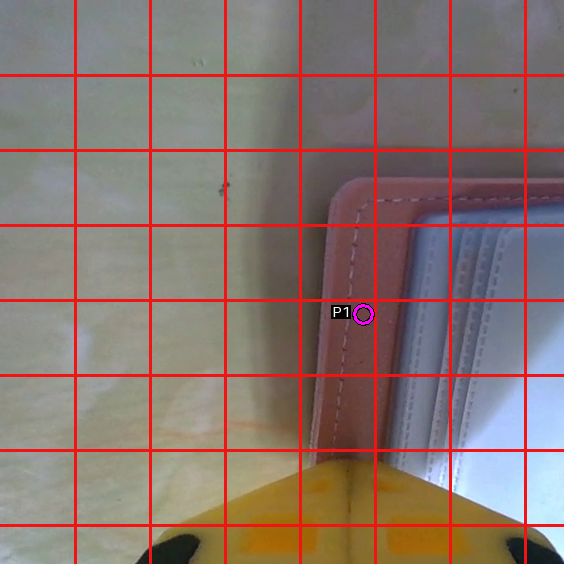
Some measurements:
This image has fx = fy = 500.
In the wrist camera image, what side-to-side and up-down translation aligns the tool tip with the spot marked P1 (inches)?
0.1 inches right; 1.2 inches up
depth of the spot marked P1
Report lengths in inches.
3.2 inches
